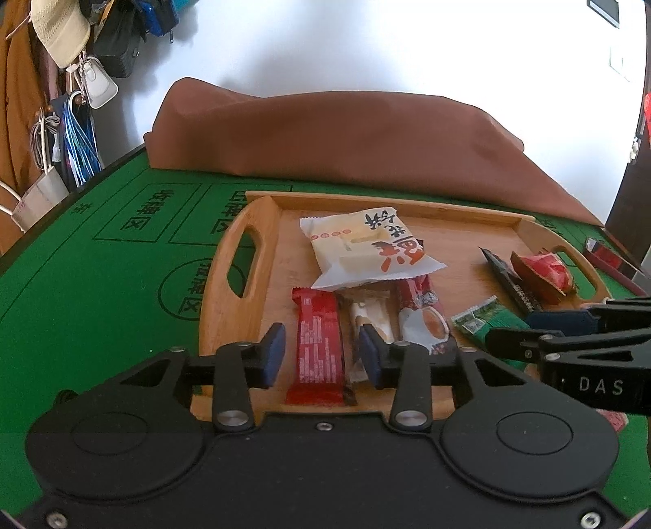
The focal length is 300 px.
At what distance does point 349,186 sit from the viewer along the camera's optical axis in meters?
0.422

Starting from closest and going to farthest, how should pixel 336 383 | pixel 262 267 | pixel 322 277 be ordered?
pixel 336 383, pixel 322 277, pixel 262 267

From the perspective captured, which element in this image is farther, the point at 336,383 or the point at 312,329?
the point at 312,329

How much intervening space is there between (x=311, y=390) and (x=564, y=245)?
1.036 ft

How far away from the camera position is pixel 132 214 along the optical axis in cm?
33.2

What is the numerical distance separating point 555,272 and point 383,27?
809mm

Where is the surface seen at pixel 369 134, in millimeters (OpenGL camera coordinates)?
(69, 186, -430)

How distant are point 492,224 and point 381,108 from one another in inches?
9.76

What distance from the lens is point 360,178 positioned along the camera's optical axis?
1.358ft

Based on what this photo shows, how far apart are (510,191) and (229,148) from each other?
44.6 cm

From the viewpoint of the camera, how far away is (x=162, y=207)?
34.8 cm

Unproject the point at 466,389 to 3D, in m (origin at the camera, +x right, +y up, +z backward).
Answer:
(0.040, -0.037, -0.072)

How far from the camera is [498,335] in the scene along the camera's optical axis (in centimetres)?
14.9

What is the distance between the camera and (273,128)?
0.410 meters

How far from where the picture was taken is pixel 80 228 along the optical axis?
299mm

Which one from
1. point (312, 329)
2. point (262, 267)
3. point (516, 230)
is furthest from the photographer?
point (516, 230)

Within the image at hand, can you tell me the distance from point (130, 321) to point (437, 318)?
228 millimetres

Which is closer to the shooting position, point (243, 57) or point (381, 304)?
point (381, 304)

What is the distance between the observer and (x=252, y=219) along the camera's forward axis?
26.5cm

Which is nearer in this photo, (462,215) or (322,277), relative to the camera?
(322,277)

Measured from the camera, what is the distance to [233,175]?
434 mm

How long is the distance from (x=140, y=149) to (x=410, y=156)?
21.26 inches

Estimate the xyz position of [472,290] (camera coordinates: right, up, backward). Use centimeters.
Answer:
(13.0, -3.0, -24.3)
